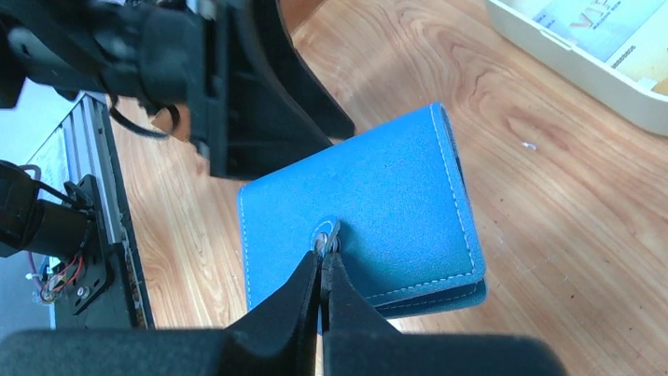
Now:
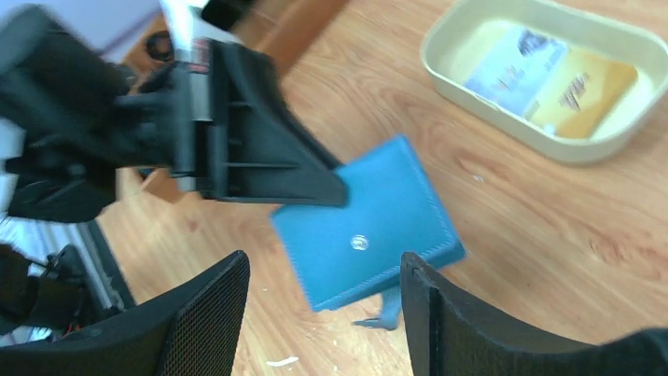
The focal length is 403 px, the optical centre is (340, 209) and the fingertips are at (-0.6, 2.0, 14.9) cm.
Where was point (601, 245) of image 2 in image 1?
out of view
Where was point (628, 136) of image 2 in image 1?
out of view
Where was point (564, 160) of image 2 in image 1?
[660, 131]
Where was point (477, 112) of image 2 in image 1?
[543, 57]
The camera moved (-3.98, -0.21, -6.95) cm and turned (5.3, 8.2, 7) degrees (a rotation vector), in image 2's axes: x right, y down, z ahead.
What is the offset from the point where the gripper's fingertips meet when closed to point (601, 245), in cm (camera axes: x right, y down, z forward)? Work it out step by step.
In image 1: out of view, so can't triangulate
Depth by eye ≈ 29.0 cm
Right of the camera ≈ 19.0 cm
Down from the camera ≈ 2.7 cm
Offset = (right, down, depth) − fingertips = (19.0, 2.7, 29.0) − (-0.6, 2.0, 14.9) = (19.6, 0.7, 14.1) cm
If I closed now, would that point be between the fingertips? no
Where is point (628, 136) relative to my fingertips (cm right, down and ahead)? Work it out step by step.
In image 1: out of view, so can't triangulate
Depth by eye ≈ 29.1 cm
Right of the camera ≈ 21.1 cm
Down from the camera ≈ -5.3 cm
Offset = (right, down, depth) − fingertips = (21.1, -5.3, 29.1) − (-0.6, 2.0, 14.9) = (21.7, -7.3, 14.2) cm
If I closed now, would that point be between the fingertips? no
